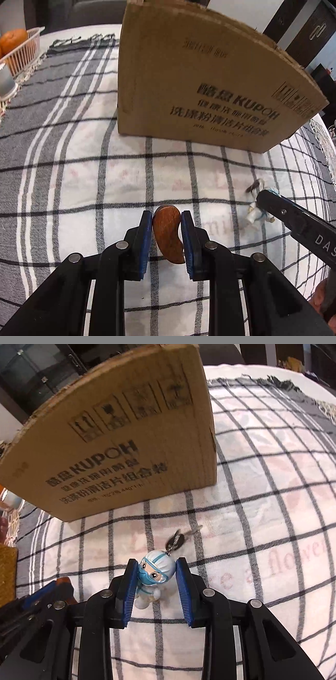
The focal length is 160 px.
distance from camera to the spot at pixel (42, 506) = 0.165 metres
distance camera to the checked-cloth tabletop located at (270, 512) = 0.149 metres
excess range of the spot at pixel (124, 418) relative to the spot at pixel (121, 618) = 0.029 metres
